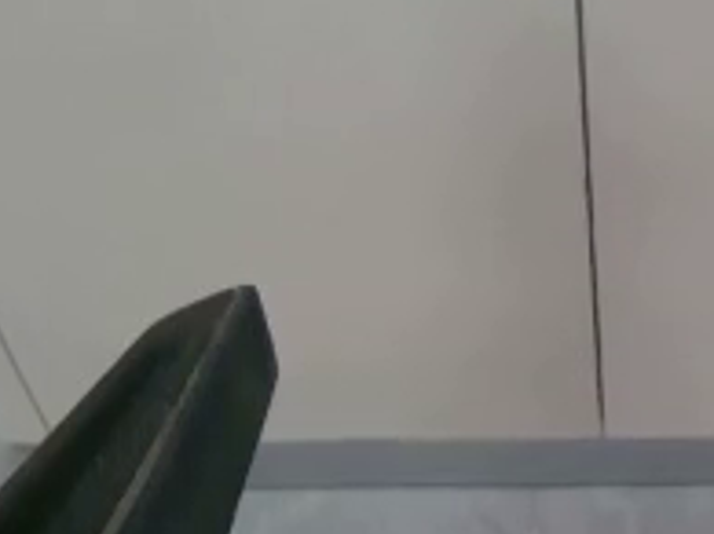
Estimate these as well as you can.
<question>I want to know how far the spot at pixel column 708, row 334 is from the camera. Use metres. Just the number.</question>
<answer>0.812</answer>
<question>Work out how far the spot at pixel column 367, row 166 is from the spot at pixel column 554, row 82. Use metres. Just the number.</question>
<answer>0.133</answer>
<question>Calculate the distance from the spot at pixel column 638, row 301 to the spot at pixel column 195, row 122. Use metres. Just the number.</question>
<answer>0.307</answer>
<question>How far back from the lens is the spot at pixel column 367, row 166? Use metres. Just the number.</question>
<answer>0.770</answer>
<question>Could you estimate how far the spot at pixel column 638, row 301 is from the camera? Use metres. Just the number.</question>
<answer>0.803</answer>
